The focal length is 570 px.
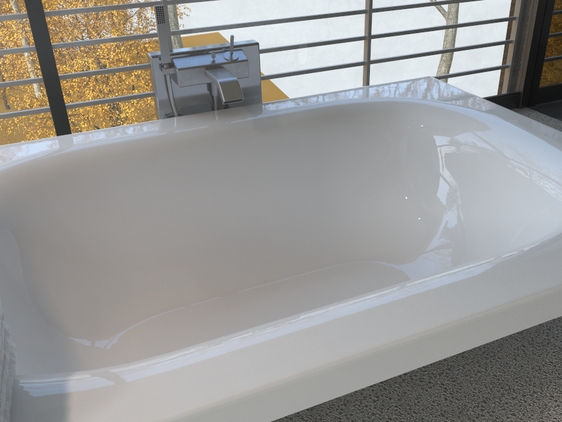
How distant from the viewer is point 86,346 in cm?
168

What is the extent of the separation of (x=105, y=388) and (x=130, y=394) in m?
0.05

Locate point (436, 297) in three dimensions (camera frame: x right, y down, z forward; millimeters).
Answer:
(300, 166, 1101)

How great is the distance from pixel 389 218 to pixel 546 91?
71.5 inches

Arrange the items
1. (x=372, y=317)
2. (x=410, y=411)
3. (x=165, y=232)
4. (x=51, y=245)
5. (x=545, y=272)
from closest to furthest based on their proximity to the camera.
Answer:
(x=372, y=317), (x=545, y=272), (x=410, y=411), (x=51, y=245), (x=165, y=232)

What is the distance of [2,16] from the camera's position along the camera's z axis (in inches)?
200

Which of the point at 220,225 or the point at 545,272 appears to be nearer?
the point at 545,272

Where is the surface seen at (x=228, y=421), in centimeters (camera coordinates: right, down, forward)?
(-8, 34, 92)

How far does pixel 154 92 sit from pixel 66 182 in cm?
47

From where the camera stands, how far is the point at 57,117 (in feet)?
8.04

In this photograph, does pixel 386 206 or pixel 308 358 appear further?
pixel 386 206

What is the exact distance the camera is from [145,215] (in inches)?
74.6

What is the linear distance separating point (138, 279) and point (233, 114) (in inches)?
26.2

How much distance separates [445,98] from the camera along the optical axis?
212cm

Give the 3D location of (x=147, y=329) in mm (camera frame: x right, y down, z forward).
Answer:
(-411, 364, 1779)

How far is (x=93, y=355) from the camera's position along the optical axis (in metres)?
1.66

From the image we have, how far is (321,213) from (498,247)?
630 millimetres

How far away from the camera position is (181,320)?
1808 mm

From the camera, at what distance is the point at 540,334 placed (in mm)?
1728

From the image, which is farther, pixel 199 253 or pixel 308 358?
pixel 199 253

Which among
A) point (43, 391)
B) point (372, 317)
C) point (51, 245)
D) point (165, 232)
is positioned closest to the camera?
point (43, 391)

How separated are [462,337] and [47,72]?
78.6 inches

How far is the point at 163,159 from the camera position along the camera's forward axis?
6.22 feet
